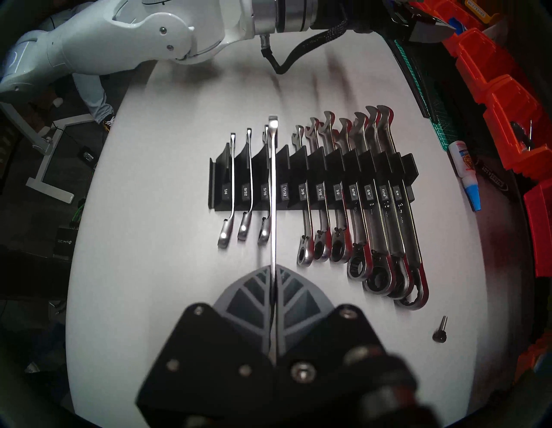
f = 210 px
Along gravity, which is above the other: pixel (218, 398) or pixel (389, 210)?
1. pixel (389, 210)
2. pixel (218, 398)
2

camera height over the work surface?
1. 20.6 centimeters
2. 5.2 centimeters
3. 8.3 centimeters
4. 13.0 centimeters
1

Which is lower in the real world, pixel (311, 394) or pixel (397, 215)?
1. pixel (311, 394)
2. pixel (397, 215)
2

